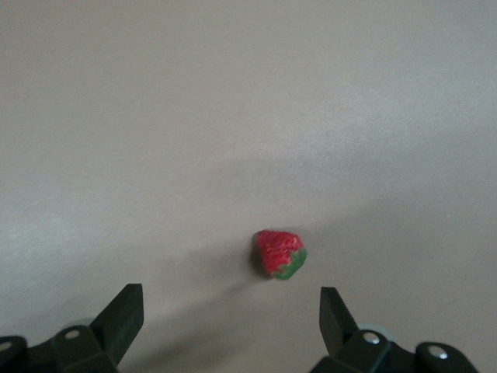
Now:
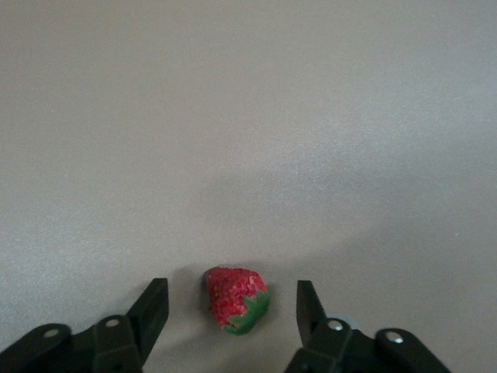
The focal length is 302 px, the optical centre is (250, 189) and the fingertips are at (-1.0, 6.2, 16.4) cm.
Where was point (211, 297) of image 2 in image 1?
[262, 251]
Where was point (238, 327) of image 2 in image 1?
[285, 273]
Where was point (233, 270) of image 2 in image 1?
[279, 232]
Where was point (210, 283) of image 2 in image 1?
[261, 241]
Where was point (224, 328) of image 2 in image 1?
[274, 273]
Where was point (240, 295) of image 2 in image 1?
[287, 250]
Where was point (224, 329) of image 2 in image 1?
[274, 274]
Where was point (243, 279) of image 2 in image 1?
[289, 239]
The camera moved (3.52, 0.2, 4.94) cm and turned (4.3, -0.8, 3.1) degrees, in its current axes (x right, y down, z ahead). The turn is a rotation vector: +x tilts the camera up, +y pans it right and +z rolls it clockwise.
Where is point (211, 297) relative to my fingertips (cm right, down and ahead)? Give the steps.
Match in image 1: (262, 251)
Lens distortion: small
Without the rotation = (262, 251) rotated by (-4.3, 0.8, -3.1) degrees = (271, 274)
Disparity in x = 271 - 211 = 60 px
Pixels from centre = 271 - 250 = 21 px
Depth = (focal length * move right - pixels from centre * move ahead) / disparity = (302 * 3.52 - 21 * 4.94) / 60 = (1063.04 - 103.74) / 60 = 959.3 / 60 = 16.0 cm
Right of the camera = (x - centre x) * depth / focal length = (211 - 250) * 16.0 / 302 = -2.1 cm
Down from the camera = (y - centre y) * depth / focal length = (297 - 189) * 16.0 / 302 = 5.7 cm
Offset = (right, down, depth) - fingertips = (-2.1, 5.7, 16.0) - (-1.0, 6.2, 16.4) = (-1.1, -0.5, -0.4) cm
Between the fingers? yes
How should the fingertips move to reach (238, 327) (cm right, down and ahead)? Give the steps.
Match in image 1: (285, 273)
Lens distortion: small
Without the rotation = (285, 273) rotated by (-4.3, 0.8, -3.1) degrees = (295, 296)
Disparity in x = 295 - 238 = 57 px
Pixels from centre = 295 - 250 = 45 px
Depth = (focal length * move right - pixels from centre * move ahead) / disparity = (302 * 3.52 - 45 * 4.94) / 57 = (1063.04 - 222.3) / 57 = 840.74 / 57 = 14.7 cm
Right of the camera = (x - centre x) * depth / focal length = (238 - 250) * 14.7 / 302 = -0.6 cm
Down from the camera = (y - centre y) * depth / focal length = (327 - 189) * 14.7 / 302 = 6.7 cm
Offset = (right, down, depth) - fingertips = (-0.6, 6.7, 14.7) - (-1.0, 6.2, 16.4) = (0.4, 0.5, -1.7) cm
Between the fingers? yes
